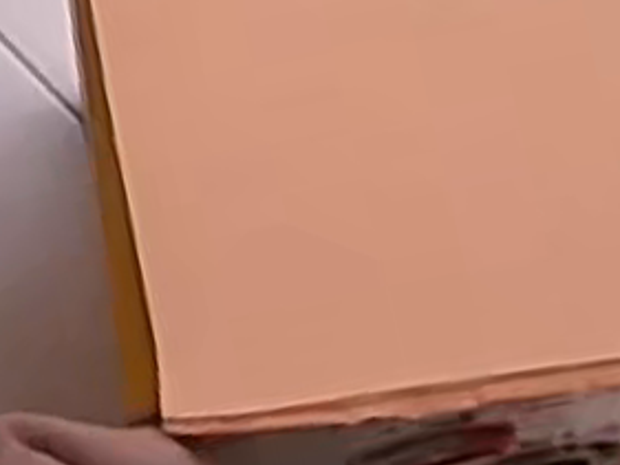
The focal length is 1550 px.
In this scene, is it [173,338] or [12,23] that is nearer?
[173,338]

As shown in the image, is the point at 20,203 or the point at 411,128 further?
the point at 20,203

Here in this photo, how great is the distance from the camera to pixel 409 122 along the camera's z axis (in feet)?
1.778

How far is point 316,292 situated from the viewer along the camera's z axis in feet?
1.794

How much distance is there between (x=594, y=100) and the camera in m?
0.531

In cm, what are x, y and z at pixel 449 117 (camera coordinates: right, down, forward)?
(4.7, -4.0, 54.1)

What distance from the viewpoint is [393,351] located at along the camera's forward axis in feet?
1.797

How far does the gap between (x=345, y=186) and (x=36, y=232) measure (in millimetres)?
327

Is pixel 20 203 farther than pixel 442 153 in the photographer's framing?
Yes

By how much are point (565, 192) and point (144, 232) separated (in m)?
0.147

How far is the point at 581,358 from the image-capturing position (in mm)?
543

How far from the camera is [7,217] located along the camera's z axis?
825mm

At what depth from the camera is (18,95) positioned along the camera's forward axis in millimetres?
848

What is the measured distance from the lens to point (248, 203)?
547 mm

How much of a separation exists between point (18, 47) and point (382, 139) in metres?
0.374

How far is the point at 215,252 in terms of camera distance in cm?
54.6

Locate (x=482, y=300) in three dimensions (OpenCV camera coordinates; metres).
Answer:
(0.058, 0.023, 0.545)

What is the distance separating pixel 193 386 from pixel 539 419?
192mm

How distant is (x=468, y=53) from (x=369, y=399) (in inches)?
4.83

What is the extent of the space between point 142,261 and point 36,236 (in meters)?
0.291

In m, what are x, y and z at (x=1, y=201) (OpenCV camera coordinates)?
(-0.166, -0.016, 0.825)
